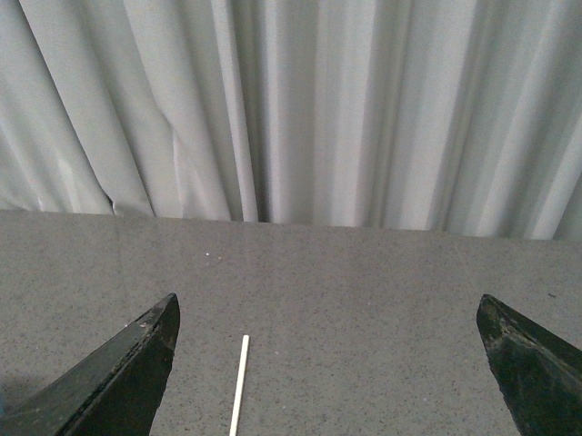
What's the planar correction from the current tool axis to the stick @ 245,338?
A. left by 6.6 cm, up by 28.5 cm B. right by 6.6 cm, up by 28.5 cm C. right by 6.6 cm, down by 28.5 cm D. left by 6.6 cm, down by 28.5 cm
D

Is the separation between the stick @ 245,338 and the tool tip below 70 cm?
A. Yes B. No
A

